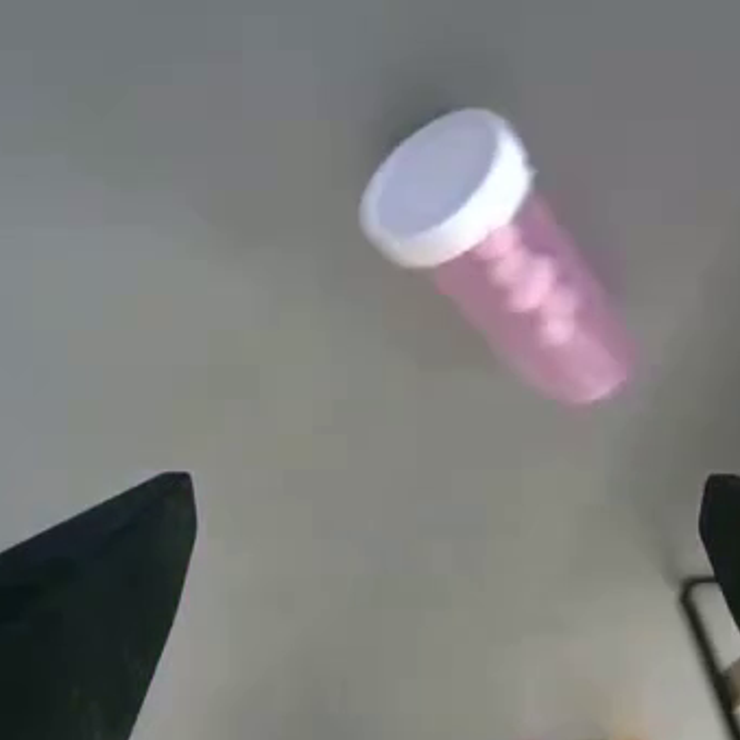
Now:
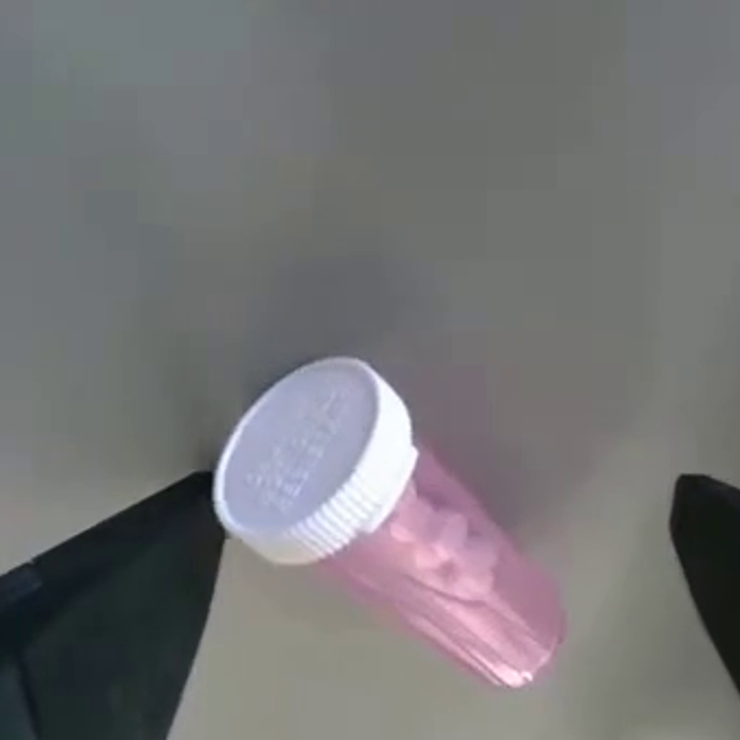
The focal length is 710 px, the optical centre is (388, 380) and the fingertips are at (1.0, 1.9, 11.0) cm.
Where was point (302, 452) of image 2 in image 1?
[436, 179]
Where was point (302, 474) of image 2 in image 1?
[434, 196]
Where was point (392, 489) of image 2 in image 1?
[501, 214]
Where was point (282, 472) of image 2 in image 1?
[421, 192]
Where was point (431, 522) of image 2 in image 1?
[527, 267]
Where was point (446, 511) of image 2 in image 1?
[542, 257]
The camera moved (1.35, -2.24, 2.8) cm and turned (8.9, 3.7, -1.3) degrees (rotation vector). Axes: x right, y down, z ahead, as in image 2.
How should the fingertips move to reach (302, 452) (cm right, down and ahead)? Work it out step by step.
In image 1: (436, 179)
Lens distortion: small
Without the rotation = (436, 179) rotated by (-8.9, -3.7, 1.3) degrees = (392, 295)
Shift in y = 295 − 452 = -157 px
Pixels from centre = 295 − 380 = -85 px
Depth = (focal length × move down − pixels from centre × move ahead) ÷ shift = (710 × (-2.24) − (-85) × 2.8) ÷ (-157) = (-1590.4 − (-238)) ÷ (-157) = -1352.4 ÷ (-157) = 8.6 cm
Right of the camera = (x − centre x) × depth ÷ focal length = (302 − 388) × 8.6 ÷ 710 = -1.0 cm
Down from the camera = (y − centre y) × depth ÷ focal length = (452 − 380) × 8.6 ÷ 710 = 0.9 cm
From the fingertips = (right, down, depth) − fingertips = (-1.0, 0.9, 8.6) − (1.0, 1.9, 11.0) = (-2.0, -1.0, -2.4) cm
Is that point where the fingertips would close? maybe
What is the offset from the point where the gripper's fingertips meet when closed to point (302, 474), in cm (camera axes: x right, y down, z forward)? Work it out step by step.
In image 1: (434, 196)
Lens distortion: small
Without the rotation = (434, 196) rotated by (-8.9, -3.7, 1.3) degrees = (390, 311)
Shift in y = 311 − 474 = -163 px
Pixels from centre = 311 − 380 = -69 px
Depth = (focal length × move down − pixels from centre × move ahead) ÷ shift = (710 × (-2.24) − (-69) × 2.8) ÷ (-163) = (-1590.4 − (-193.2)) ÷ (-163) = -1397.2 ÷ (-163) = 8.6 cm
Right of the camera = (x − centre x) × depth ÷ focal length = (302 − 388) × 8.6 ÷ 710 = -1.0 cm
Down from the camera = (y − centre y) × depth ÷ focal length = (474 − 380) × 8.6 ÷ 710 = 1.1 cm
From the fingertips = (right, down, depth) − fingertips = (-1.0, 1.1, 8.6) − (1.0, 1.9, 11.0) = (-2.0, -0.8, -2.4) cm
Is that point where the fingertips would close? maybe
